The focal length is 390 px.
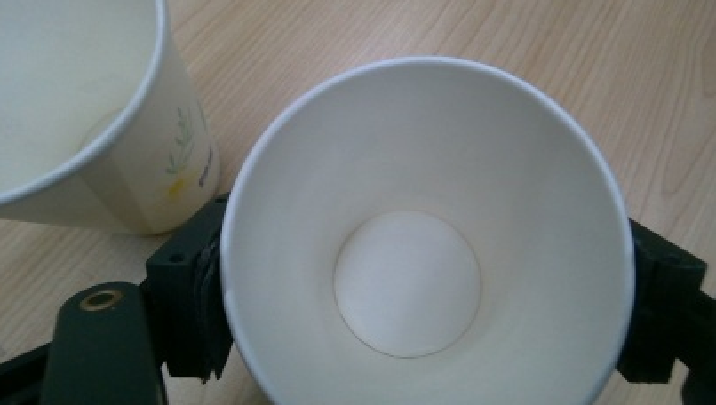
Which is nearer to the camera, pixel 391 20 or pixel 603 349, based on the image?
pixel 603 349

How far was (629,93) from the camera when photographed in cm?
17.7

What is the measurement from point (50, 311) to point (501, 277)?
15.1cm

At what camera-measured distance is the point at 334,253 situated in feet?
0.404

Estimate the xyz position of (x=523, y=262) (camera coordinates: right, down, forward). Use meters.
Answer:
(0.041, 0.015, 0.094)

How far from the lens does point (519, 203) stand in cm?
9.2

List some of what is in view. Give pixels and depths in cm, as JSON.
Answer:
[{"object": "upright paper cup", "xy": [429, 251], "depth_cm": 12.8}]

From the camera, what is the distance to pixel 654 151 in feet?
0.558

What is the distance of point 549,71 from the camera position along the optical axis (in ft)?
0.580

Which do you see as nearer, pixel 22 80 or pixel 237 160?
pixel 22 80

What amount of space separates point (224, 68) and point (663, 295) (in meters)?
0.165

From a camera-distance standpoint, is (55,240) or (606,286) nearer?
(606,286)

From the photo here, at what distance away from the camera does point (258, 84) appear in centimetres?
16.4

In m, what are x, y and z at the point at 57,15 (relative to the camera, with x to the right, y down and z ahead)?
(-0.084, -0.052, 0.108)

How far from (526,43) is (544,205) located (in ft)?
0.413

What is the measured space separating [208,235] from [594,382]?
0.238ft

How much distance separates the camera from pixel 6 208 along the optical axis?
6.9 cm

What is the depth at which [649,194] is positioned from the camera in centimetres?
16.4
